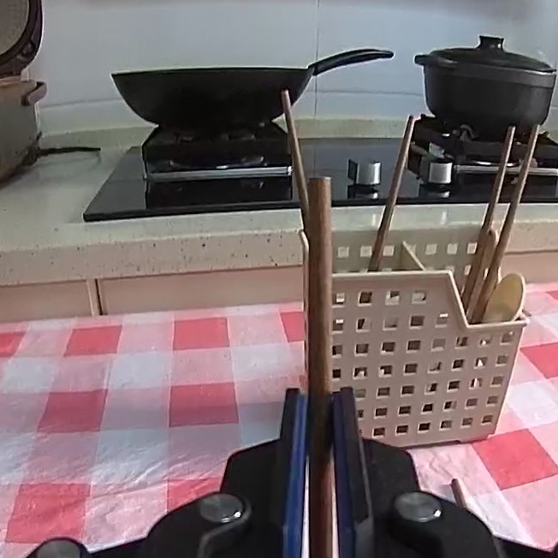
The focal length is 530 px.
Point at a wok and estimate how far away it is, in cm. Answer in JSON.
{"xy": [168, 97], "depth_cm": 66.6}
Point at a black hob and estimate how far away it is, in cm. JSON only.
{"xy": [139, 186], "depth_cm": 67.5}
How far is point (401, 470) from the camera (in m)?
0.09
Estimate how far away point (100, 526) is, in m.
0.29
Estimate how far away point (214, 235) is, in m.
0.52
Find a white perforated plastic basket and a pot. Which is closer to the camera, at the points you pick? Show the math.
White perforated plastic basket: at (430, 379), depth ≈ 34.6 cm
Pot: at (486, 90), depth ≈ 75.5 cm
Depths: 34.6 < 75.5
Answer: white perforated plastic basket
